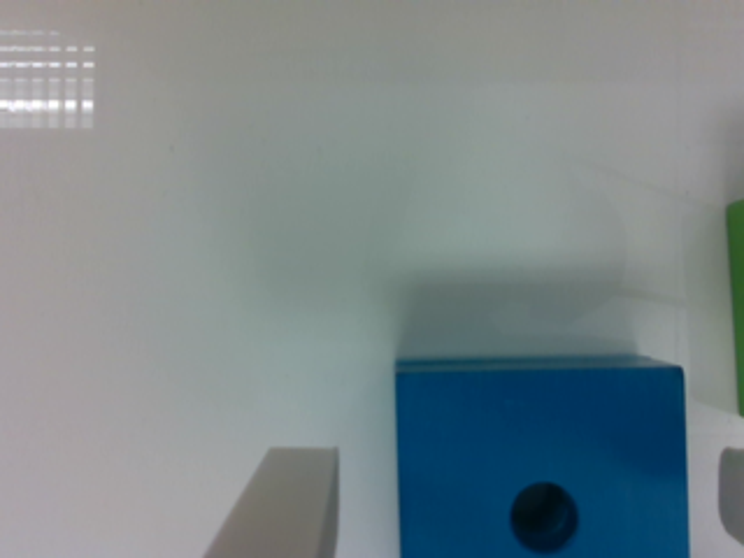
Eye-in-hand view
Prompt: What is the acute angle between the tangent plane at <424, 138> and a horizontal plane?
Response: around 0°

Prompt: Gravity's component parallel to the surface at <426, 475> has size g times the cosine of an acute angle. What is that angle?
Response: around 90°

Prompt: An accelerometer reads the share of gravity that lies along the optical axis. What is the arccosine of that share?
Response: around 0°

